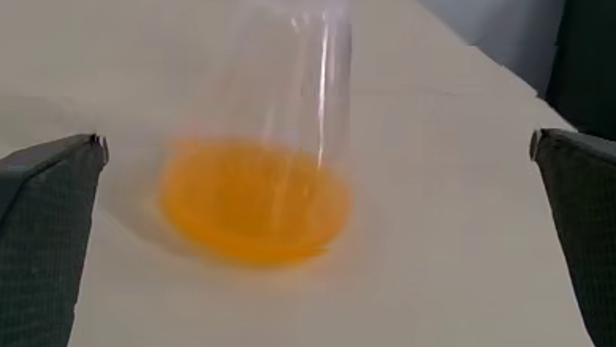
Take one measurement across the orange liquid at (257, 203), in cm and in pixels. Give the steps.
Actual size ≈ 9.5 cm
Opposite edges: (162, 186), (346, 219)
Size in pixels = √((346 − 162)² + (219 − 186)²) = 187 px
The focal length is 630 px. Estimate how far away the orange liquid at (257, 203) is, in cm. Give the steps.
Distance = focal length × actual size ÷ size in pixels = 630 × 9.5 ÷ 187 = 32.0 cm
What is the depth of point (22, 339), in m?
0.070
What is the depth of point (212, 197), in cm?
30.7
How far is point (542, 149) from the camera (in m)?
0.100
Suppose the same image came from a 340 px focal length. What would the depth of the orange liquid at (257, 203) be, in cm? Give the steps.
Distance = focal length × actual size ÷ size in pixels = 340 × 9.5 ÷ 187 = 17.3 cm
